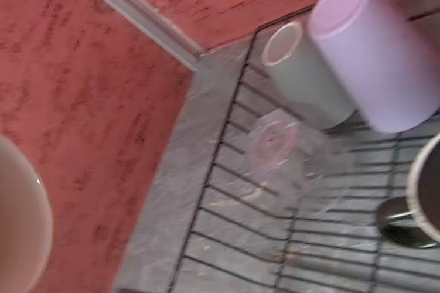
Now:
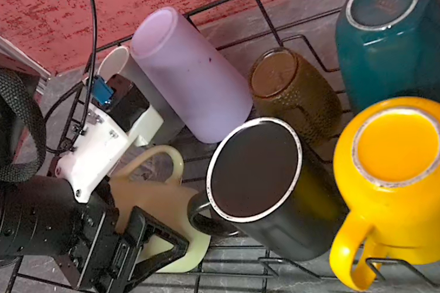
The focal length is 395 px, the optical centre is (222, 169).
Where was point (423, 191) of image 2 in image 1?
out of view
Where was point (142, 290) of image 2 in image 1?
[299, 286]
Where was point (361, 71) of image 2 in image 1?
out of view
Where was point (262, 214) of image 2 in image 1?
out of view
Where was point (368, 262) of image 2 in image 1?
out of view
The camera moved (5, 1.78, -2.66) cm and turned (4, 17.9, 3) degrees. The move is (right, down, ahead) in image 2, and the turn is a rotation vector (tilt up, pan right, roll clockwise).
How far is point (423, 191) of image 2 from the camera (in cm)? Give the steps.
In image 1: out of view, so can't triangulate
Depth ≈ 22.0 cm
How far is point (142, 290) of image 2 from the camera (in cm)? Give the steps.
In image 1: (299, 286)
Lens distortion: small, but non-square pixels can throw off triangulation
Depth ≈ 46.3 cm
